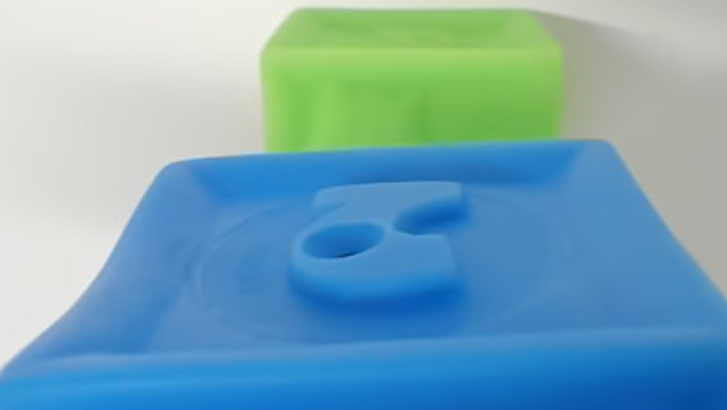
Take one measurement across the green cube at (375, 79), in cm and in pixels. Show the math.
Physical size ≈ 5.5 cm
Opposite edges: (263, 79), (560, 79)
Apparent size = 560 - 263 = 297 px
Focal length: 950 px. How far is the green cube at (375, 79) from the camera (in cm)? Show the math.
Depth = focal length · physical size / apparent size = 950 · 5.5 / 297 = 17.6 cm
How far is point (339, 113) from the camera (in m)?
0.178
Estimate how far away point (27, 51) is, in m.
0.228
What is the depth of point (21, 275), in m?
0.243
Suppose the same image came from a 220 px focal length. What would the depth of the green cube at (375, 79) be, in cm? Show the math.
Depth = focal length · physical size / apparent size = 220 · 5.5 / 297 = 4.1 cm
